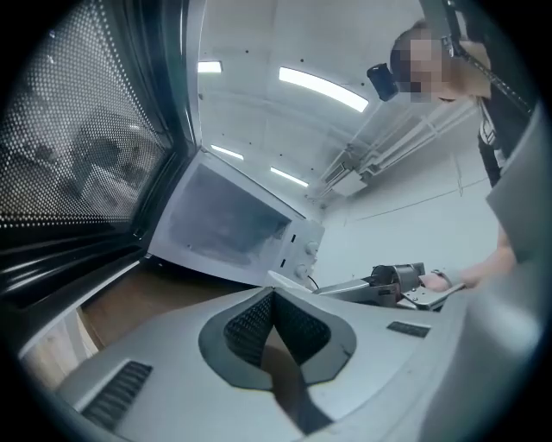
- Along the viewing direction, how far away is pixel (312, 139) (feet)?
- ~8.8 ft
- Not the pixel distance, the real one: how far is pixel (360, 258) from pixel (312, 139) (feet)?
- ~9.0 ft
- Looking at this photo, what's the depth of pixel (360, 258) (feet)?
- ~6.9 ft
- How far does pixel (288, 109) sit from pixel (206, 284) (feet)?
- ~10.4 ft
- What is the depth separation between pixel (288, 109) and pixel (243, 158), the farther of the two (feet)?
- ~7.0 ft
